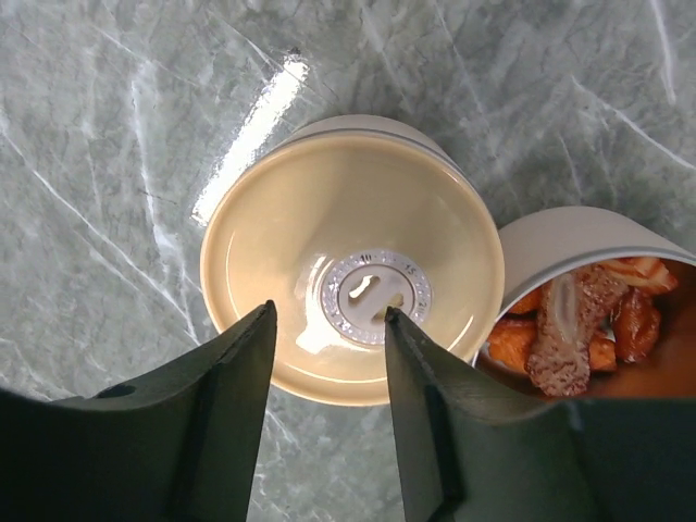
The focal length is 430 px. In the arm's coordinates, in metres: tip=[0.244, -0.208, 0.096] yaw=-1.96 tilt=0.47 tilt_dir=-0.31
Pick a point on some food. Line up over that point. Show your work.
Food: at (559, 347)
Where the gripper would land: (334, 289)
Gap right in the picture ≈ 0.110 m
Gap up in the picture ≈ -0.048 m
Picture right, in the arm's axes = (cos(yaw), sin(yaw)) = (cos(-1.96), sin(-1.96)) = (-0.379, -0.925)
Picture up, in the arm's axes = (-sin(yaw), cos(yaw)) = (0.925, -0.379)
Move = gap right × picture right + gap up × picture up = 0.110 × (-0.379, -0.925) + (-0.048) × (0.925, -0.379) = (-0.086, -0.084) m
New position = tip + move = (0.244, -0.208) + (-0.086, -0.084) = (0.158, -0.292) m
Length of the move = √((-0.086)² + (-0.084)²) = 0.120 m
Lined up to begin with (within 0.02 m)? 0.120 ≥ 0.02, so no
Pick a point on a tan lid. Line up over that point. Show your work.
Tan lid: at (346, 225)
Where the gripper would land: (334, 289)
Gap right in the picture ≈ 0.004 m
Gap up in the picture ≈ 0.027 m
Picture right, in the arm's axes = (cos(yaw), sin(yaw)) = (cos(-1.96), sin(-1.96)) = (-0.379, -0.925)
Picture up, in the arm's axes = (-sin(yaw), cos(yaw)) = (0.925, -0.379)
Move = gap right × picture right + gap up × picture up = 0.004 × (-0.379, -0.925) + 0.027 × (0.925, -0.379) = (0.023, -0.014) m
New position = tip + move = (0.244, -0.208) + (0.023, -0.014) = (0.267, -0.222) m
Length of the move = √(0.023² + (-0.014)²) = 0.027 m
Lined up to begin with (within 0.02 m)? 0.027 ≥ 0.02, so no
